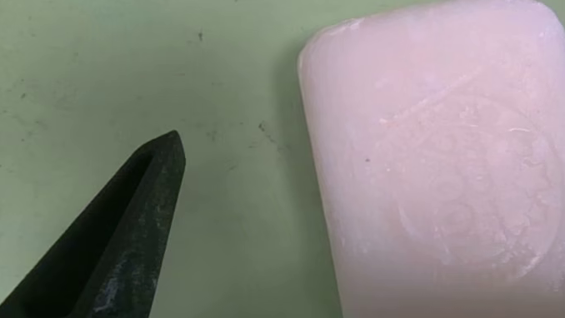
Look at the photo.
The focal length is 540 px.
**Question:** What's the camera's distance to the tray at <61, 31>? No need to be exact.
**Answer:** 0.16 m

**Question:** Which is the more faraway one, point <435, 250> or point <61, 67>?
**Answer:** Point <61, 67>

**Question:** Is point <157, 7> nearer to the camera than point <432, 57>, or the other way round?
**Answer:** Point <432, 57>

**Question:** checking depth order, point <312, 288> or the soap at <462, 197> nearer the camera?
**Answer:** The soap at <462, 197>

